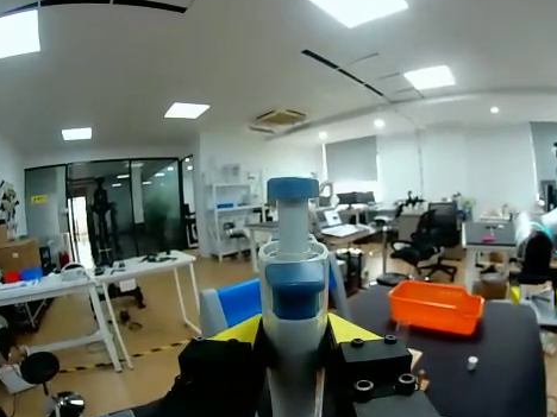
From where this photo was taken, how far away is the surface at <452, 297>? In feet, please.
2 feet

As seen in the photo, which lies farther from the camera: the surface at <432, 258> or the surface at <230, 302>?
the surface at <432, 258>

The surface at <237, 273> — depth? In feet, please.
13 feet

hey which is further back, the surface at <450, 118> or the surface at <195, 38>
the surface at <450, 118>

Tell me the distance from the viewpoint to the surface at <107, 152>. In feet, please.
15 feet

